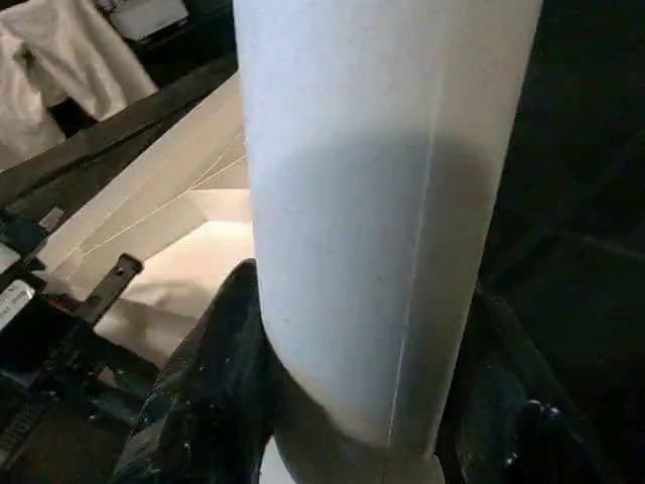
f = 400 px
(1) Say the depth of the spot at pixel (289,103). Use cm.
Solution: Around 4.8 cm.
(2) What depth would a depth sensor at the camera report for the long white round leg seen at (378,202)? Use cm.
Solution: Around 4.9 cm.
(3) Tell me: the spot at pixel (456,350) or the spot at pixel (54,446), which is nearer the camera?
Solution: The spot at pixel (456,350).
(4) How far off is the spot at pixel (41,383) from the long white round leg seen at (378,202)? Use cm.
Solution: Around 20.1 cm.
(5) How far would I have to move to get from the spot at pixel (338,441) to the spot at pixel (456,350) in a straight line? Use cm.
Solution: Around 2.6 cm.
